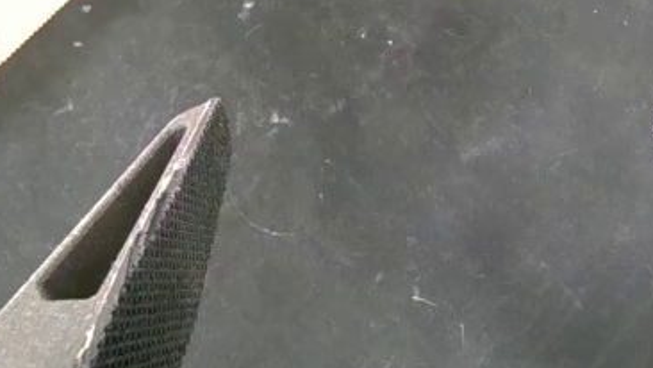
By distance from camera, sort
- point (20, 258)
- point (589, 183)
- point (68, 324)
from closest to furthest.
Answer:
point (68, 324)
point (589, 183)
point (20, 258)

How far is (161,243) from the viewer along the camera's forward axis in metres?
0.090

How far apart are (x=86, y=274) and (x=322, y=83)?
194mm

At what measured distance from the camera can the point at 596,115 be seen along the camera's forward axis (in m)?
0.252

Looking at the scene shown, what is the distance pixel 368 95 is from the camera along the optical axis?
26.6 centimetres

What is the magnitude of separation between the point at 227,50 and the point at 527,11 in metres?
0.144

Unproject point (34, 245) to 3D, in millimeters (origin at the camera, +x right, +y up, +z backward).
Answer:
(-130, -27, -280)

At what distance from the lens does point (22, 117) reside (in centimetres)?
28.5

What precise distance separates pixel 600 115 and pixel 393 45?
0.333 feet

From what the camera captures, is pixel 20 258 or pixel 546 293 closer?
pixel 546 293

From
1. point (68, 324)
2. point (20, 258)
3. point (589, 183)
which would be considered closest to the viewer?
point (68, 324)

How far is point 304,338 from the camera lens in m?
0.265

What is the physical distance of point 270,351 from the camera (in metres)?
0.267

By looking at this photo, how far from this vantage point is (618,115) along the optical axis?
0.821 ft

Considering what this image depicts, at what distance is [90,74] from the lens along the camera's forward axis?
28.3cm

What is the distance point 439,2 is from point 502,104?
57 mm

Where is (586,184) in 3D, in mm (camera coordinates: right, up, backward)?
(118, -1, -251)

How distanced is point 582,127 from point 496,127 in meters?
0.040

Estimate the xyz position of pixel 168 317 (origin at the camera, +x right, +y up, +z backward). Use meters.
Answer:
(-0.024, -0.020, -0.094)

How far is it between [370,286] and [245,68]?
11.6cm

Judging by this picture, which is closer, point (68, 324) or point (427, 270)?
point (68, 324)

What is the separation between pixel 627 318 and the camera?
0.248 metres

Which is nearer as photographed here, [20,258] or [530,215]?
[530,215]
